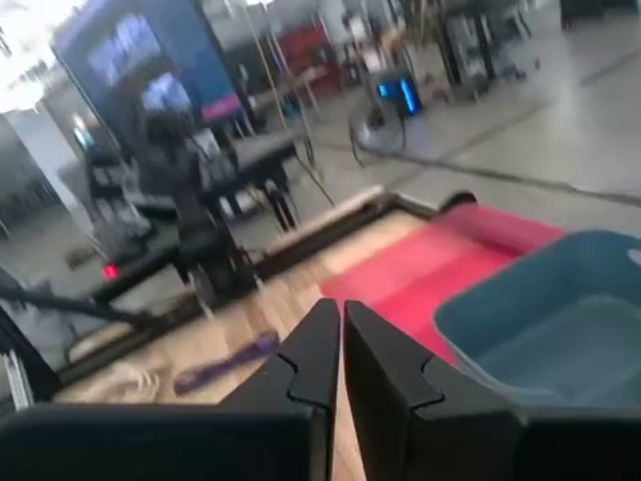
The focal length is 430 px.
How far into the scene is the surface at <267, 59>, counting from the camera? The surface at <267, 59> sits about 520.4 centimetres away.
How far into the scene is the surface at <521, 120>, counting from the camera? The surface at <521, 120> sits about 378.1 centimetres away.
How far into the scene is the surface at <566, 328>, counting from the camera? The surface at <566, 328> sits about 45.5 centimetres away.
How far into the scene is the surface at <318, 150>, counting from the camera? The surface at <318, 150> sits about 542.0 centimetres away.
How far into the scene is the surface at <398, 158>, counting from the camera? The surface at <398, 158> sits about 420.5 centimetres away.
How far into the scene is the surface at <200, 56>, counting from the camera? The surface at <200, 56> sits about 100.8 centimetres away.
